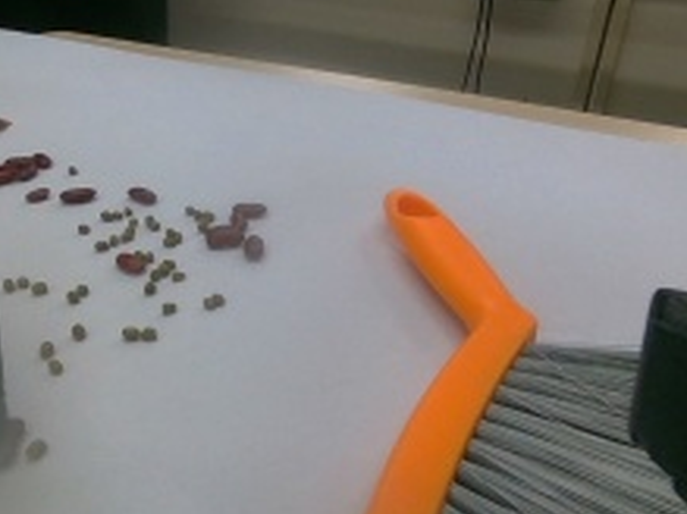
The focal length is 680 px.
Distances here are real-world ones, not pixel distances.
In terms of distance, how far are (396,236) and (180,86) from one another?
25.5 centimetres

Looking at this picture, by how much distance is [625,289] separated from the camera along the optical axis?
274 millimetres

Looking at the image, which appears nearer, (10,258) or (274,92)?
(10,258)

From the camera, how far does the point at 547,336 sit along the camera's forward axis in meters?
0.243

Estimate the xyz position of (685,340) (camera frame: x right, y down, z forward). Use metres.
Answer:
(0.039, 0.010, 0.085)

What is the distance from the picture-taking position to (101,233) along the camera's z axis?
288 millimetres

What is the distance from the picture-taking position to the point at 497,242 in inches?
11.85

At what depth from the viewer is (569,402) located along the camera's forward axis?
0.195m

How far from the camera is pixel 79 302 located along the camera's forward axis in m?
0.241

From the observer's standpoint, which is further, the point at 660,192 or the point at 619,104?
the point at 619,104

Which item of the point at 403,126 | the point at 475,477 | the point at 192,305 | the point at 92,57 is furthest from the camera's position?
the point at 92,57

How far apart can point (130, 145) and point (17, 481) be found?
245 millimetres

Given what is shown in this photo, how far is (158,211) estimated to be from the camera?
30.8 centimetres

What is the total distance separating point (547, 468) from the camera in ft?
0.576

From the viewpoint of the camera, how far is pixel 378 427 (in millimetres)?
198

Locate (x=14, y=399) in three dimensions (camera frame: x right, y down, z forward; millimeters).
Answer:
(-100, 43, 195)

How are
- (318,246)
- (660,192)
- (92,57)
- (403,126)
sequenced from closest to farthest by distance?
(318,246) < (660,192) < (403,126) < (92,57)

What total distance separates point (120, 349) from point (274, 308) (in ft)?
0.186

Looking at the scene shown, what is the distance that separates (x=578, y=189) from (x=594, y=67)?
1.211 metres

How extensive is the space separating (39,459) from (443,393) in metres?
0.111

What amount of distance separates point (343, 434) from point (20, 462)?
90 mm

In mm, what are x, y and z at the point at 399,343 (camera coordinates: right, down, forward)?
(18, 29, 234)

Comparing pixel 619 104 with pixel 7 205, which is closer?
pixel 7 205
